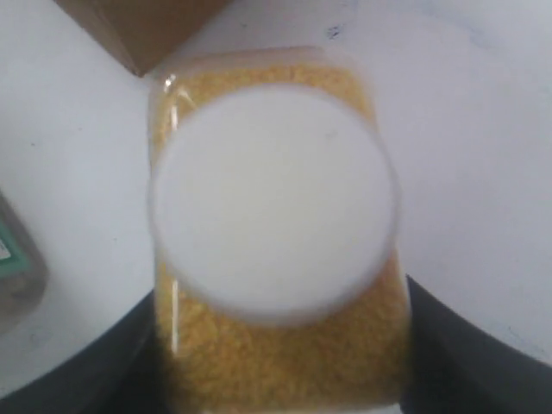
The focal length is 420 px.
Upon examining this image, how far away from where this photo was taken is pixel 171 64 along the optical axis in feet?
0.751

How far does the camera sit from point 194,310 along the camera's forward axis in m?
0.085

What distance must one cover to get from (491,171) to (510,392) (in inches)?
7.59

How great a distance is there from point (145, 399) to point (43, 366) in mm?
173

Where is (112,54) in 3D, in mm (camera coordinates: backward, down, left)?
(-226, -71, 86)

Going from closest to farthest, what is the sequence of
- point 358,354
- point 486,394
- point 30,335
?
point 486,394, point 358,354, point 30,335

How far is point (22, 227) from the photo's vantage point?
0.731 ft

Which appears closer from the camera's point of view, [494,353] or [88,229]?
[494,353]

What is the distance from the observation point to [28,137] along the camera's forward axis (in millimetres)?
226

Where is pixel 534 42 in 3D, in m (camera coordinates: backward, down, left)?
(-0.234, -0.080, -0.141)

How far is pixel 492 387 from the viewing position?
63 millimetres

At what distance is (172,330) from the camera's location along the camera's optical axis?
8.6 cm

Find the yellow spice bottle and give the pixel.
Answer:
(276, 224)

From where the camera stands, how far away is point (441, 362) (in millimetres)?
77

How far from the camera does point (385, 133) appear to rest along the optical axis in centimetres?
23.0

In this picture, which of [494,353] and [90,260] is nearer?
[494,353]

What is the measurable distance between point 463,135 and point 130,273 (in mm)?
192
